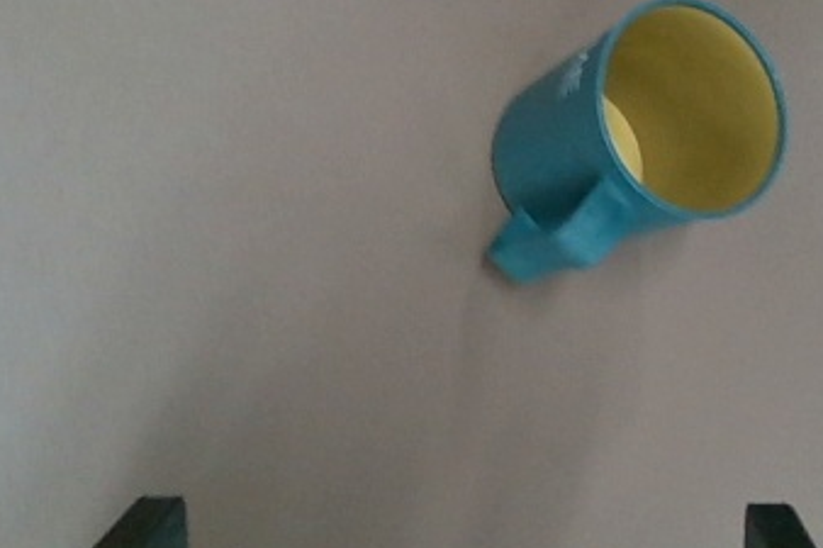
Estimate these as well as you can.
Query: How far are you from the cup at x=653, y=130? Measure from the fingertips.
Result: Approx. 256mm.
